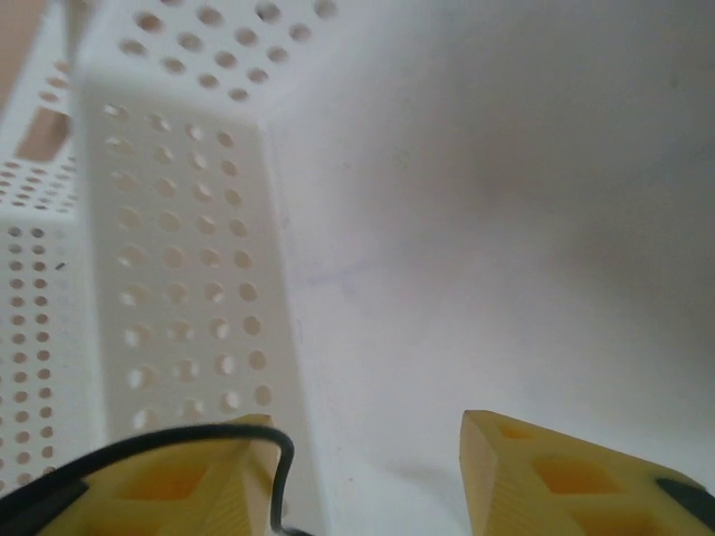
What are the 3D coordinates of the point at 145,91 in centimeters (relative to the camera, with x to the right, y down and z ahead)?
(-8.8, -7.6, 18.2)

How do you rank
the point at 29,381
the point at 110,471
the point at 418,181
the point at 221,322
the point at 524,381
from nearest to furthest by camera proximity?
the point at 110,471, the point at 524,381, the point at 418,181, the point at 221,322, the point at 29,381

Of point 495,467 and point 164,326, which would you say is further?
point 164,326

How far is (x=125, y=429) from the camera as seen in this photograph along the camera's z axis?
0.145m

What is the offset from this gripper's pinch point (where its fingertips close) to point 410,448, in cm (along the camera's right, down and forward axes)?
(1.7, 2.9, 6.5)

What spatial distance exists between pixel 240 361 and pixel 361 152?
9.8cm

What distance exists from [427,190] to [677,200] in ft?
0.240

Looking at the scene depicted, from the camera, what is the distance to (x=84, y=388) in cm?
36.1

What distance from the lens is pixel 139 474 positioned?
6.9cm

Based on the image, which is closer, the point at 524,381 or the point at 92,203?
the point at 524,381

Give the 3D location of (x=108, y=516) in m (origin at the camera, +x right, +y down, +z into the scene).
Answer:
(-0.033, 0.033, 0.058)

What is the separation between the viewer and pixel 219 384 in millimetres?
172

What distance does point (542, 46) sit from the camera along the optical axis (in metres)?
0.129

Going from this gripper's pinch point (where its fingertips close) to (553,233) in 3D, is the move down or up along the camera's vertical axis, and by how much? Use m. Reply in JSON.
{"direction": "up", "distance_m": 0.046}

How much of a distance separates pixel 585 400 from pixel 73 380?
382mm

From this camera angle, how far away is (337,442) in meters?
0.181

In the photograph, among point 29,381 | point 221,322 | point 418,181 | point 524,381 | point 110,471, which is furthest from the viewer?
point 29,381

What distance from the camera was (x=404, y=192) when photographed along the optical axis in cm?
16.1

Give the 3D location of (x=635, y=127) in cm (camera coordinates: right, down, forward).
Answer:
(7.2, -3.7, 11.3)

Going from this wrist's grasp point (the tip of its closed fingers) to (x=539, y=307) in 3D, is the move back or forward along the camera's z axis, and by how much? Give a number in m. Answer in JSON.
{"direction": "forward", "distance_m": 0.036}

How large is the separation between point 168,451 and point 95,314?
9.6cm

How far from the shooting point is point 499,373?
5.39 inches

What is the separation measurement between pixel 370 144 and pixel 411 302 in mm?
64

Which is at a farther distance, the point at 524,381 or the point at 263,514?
the point at 524,381

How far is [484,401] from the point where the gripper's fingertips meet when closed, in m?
0.061

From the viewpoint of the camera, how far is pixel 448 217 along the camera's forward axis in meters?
0.149

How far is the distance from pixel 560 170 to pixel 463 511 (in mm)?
112
